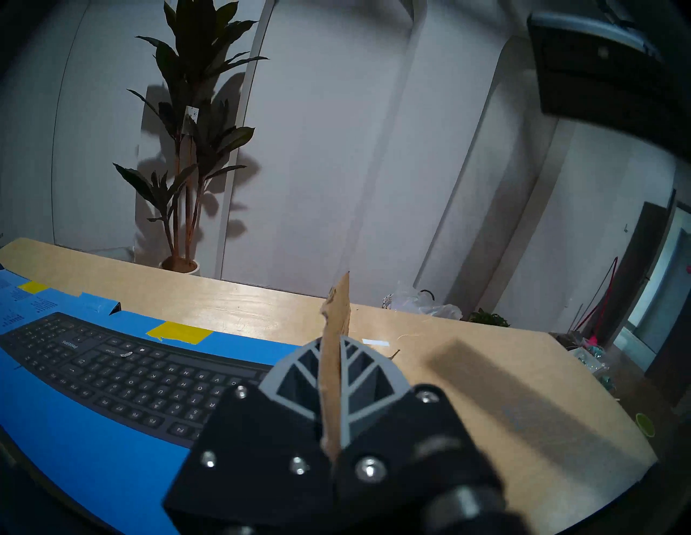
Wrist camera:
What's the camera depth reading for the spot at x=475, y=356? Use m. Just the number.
0.43
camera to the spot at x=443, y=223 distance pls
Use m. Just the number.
1.88
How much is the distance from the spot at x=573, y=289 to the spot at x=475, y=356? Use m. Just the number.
2.55
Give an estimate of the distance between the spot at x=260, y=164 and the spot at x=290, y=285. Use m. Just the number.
0.85
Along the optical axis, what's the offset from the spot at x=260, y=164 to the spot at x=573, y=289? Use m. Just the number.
0.57
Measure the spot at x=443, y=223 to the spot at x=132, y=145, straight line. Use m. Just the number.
2.09
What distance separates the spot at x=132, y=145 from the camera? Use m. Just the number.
1.35
